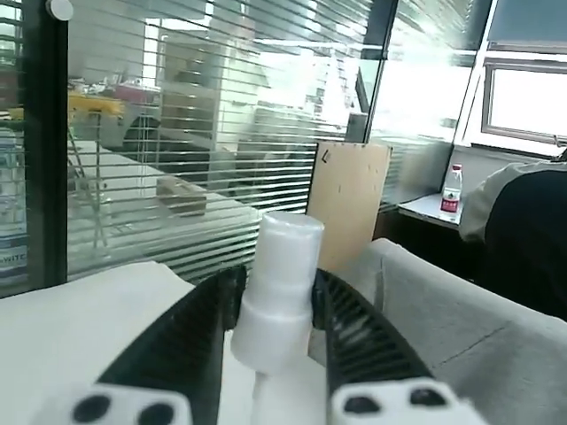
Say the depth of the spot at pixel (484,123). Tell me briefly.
Seen from the camera, the spot at pixel (484,123) lies at a depth of 1994mm.
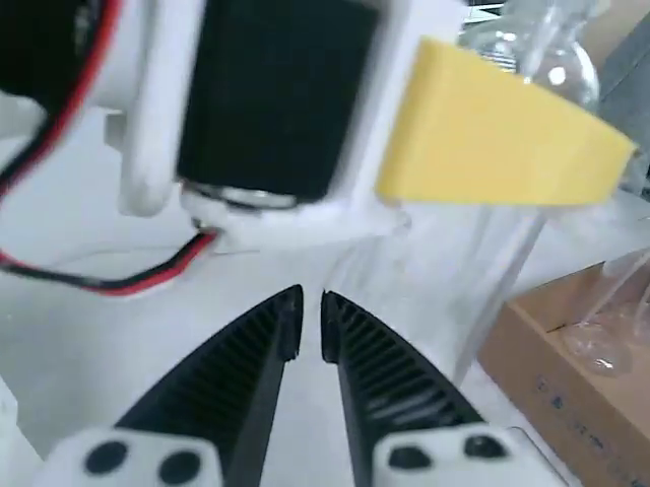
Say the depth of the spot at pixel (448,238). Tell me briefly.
Seen from the camera, the spot at pixel (448,238) lies at a depth of 381mm.
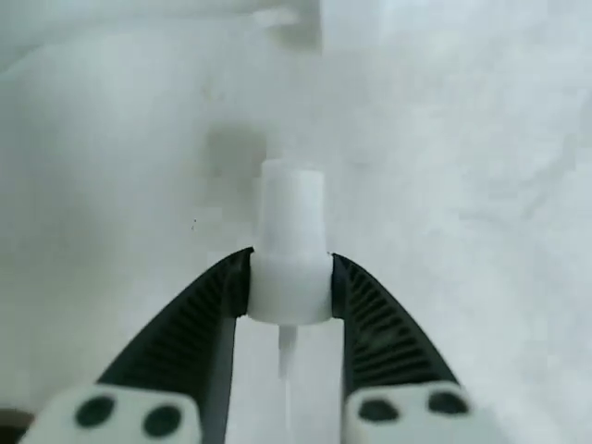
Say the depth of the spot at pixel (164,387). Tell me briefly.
Seen from the camera, the spot at pixel (164,387) lies at a depth of 82mm.
